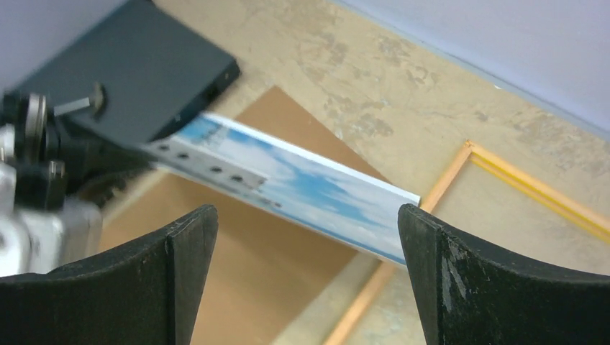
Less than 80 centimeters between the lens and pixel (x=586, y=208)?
yes
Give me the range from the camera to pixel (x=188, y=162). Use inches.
~11.8 inches
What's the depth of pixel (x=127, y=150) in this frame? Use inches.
~9.1 inches
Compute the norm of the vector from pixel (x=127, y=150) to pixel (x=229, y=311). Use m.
~0.283 meters
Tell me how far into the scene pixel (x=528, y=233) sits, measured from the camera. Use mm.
~437 millimeters
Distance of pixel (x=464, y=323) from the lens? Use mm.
~86 millimeters
